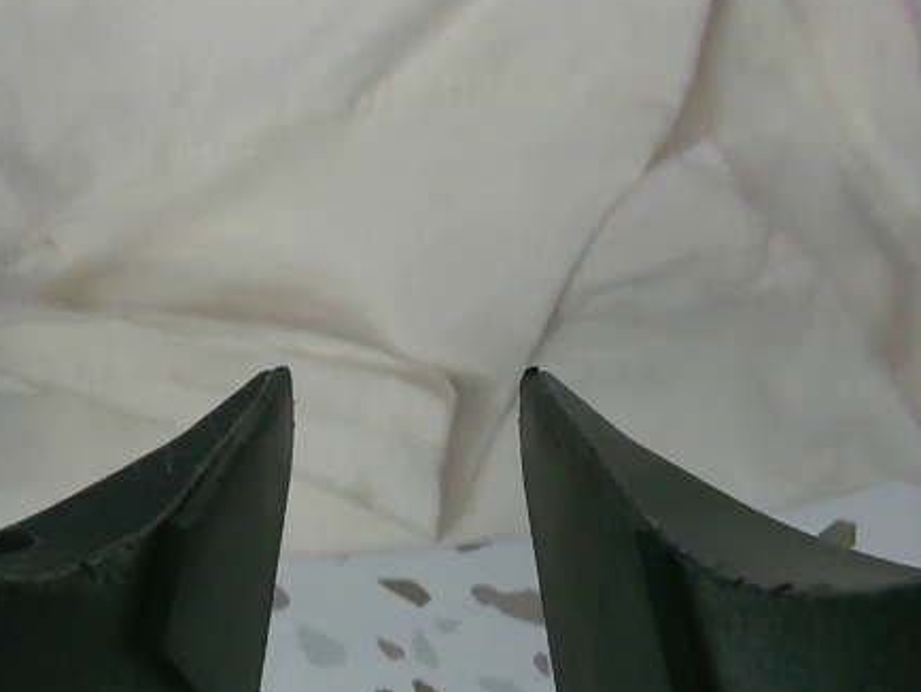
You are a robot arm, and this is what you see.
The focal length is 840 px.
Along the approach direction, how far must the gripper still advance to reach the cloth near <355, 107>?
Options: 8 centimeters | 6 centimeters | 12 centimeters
12 centimeters
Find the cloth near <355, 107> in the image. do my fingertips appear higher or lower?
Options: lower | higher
lower
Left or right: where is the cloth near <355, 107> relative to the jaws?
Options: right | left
left
